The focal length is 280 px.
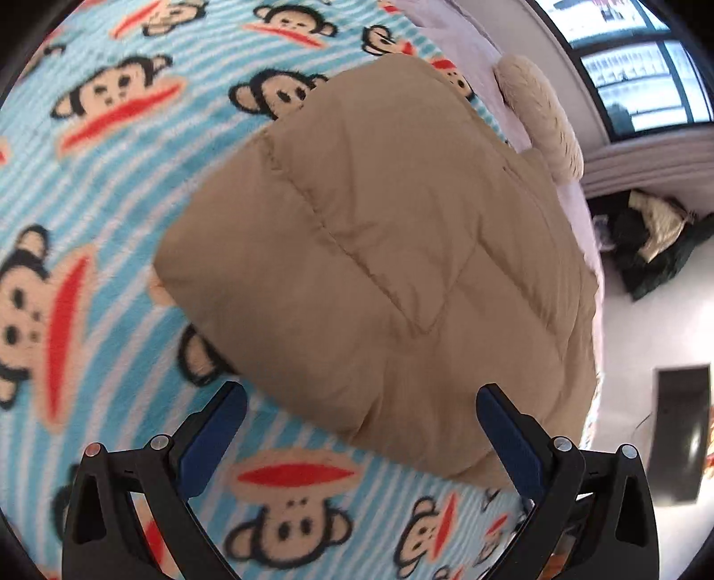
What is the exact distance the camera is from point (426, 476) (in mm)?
165

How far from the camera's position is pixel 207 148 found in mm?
100

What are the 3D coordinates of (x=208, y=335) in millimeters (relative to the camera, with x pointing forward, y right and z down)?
(93, -57, 12)

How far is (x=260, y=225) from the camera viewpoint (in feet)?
0.31

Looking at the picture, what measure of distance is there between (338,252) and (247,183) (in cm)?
4.6

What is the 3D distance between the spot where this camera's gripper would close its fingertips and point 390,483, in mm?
83

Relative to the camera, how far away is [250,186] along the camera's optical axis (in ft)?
0.31

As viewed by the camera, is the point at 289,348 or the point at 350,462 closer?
the point at 289,348

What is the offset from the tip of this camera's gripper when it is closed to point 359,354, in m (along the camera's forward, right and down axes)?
(-0.024, 0.000, -0.015)

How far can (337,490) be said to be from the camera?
12.7 centimetres

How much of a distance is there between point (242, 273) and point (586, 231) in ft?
3.78

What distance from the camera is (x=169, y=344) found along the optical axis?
9.1 centimetres

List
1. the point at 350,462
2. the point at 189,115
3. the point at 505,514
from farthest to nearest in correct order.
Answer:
the point at 505,514 > the point at 350,462 > the point at 189,115

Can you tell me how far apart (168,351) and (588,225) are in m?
1.35

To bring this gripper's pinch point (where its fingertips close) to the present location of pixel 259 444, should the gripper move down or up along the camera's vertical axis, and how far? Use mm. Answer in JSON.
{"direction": "down", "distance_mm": 30}

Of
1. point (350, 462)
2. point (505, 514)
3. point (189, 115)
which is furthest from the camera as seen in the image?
point (505, 514)

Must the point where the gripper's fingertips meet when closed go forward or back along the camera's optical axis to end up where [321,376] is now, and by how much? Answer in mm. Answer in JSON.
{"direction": "back", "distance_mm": 30}

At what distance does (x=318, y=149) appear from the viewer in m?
0.11

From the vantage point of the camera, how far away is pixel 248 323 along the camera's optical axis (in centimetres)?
9.3

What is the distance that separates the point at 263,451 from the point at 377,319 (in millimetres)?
81

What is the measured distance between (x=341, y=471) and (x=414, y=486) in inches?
2.52

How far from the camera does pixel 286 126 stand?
0.10 meters

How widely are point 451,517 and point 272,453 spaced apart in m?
0.17

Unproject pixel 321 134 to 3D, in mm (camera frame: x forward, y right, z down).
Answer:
(107, -17, -77)

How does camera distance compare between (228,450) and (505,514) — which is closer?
(228,450)

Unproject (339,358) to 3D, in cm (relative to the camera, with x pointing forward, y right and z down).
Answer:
(10.3, -0.7, 2.0)

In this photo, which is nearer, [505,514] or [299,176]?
[299,176]
